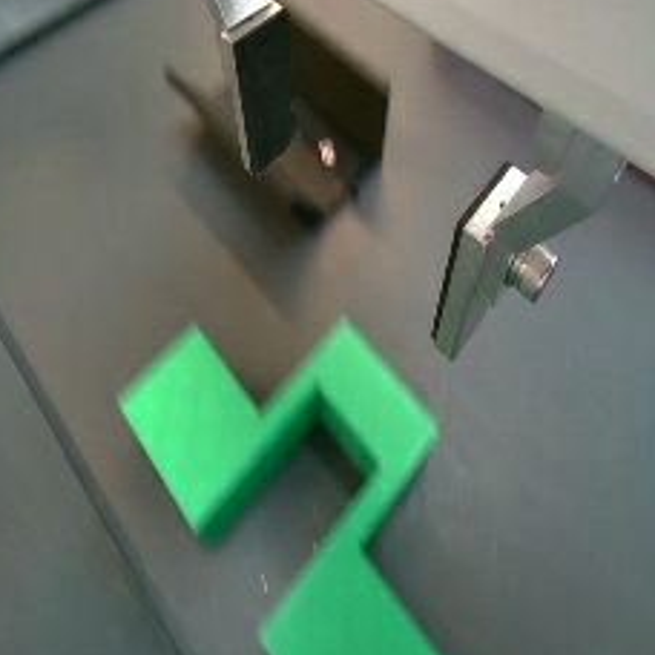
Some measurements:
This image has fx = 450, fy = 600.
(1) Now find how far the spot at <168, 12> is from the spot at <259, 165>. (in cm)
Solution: Somewhere around 28.5 centimetres.
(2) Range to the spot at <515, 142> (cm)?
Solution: Its depth is about 32.0 centimetres.
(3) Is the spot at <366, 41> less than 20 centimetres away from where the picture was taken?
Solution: No
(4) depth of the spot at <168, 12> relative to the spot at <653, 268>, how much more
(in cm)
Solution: Around 10.1 centimetres, I think.
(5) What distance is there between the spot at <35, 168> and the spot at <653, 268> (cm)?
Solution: My estimate is 41.2 centimetres.
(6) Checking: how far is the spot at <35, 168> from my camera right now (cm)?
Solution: 30.8 centimetres or so.
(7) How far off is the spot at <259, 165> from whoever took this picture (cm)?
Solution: I'd estimate 16.7 centimetres.
